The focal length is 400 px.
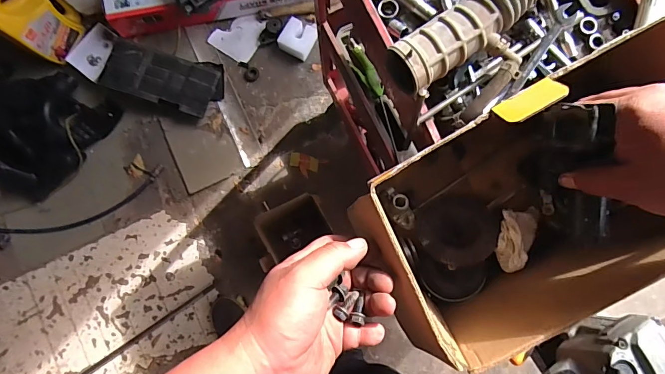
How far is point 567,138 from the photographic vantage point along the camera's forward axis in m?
0.313

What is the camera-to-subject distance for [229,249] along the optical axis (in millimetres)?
1317

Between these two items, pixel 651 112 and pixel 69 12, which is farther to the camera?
pixel 69 12

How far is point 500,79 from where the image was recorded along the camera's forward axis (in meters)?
0.522

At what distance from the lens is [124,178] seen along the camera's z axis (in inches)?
52.85

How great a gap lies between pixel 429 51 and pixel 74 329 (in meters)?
1.372

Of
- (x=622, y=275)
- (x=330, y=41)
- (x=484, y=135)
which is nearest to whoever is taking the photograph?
(x=622, y=275)

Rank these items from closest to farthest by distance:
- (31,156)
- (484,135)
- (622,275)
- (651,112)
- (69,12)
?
(651,112), (622,275), (484,135), (31,156), (69,12)

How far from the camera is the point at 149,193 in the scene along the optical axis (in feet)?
4.379

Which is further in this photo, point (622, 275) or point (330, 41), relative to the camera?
point (330, 41)

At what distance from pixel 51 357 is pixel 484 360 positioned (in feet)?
4.685

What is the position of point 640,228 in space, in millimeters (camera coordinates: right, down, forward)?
(330, 45, 418)

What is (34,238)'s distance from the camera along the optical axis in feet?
4.291

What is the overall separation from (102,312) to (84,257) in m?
0.189

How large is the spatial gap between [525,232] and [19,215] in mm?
1513

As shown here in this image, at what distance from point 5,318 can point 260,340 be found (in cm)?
143.5

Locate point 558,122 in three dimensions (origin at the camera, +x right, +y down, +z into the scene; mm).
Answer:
(182, -52, 316)

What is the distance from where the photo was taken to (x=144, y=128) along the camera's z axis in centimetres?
138.0

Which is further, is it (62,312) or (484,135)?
(62,312)

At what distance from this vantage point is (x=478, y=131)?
1.689 feet

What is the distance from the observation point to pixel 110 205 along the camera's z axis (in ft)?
4.328

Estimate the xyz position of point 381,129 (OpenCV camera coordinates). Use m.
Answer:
(0.110, -0.126, 0.878)

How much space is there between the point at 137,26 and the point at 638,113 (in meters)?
1.471
